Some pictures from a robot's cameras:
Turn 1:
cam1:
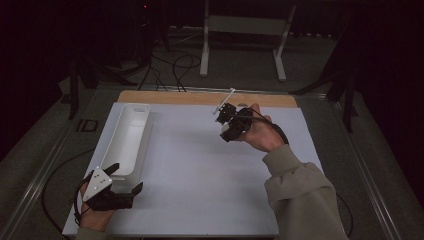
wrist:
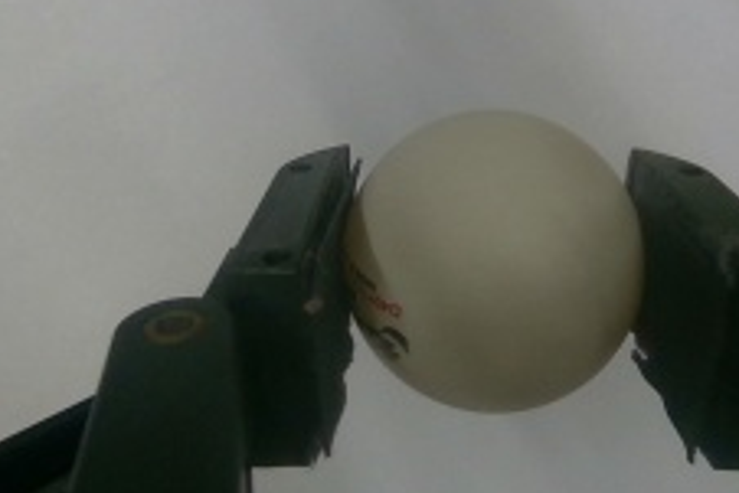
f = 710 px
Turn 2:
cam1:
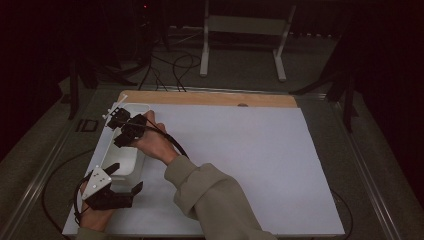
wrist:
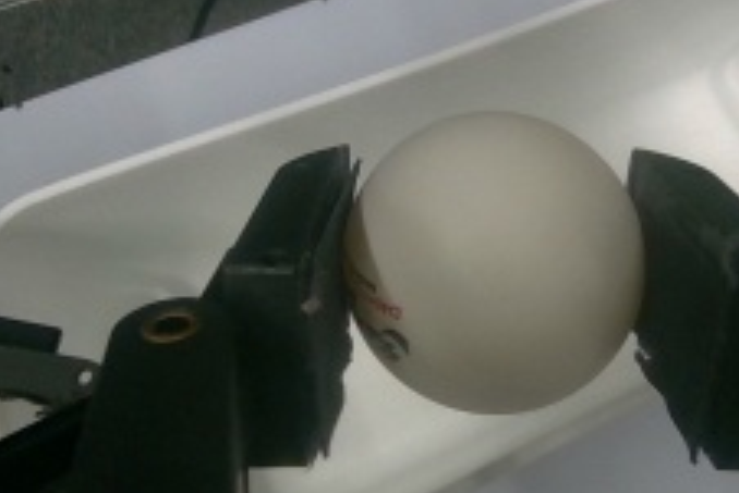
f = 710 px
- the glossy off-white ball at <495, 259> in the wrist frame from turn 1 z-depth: 8.2 cm
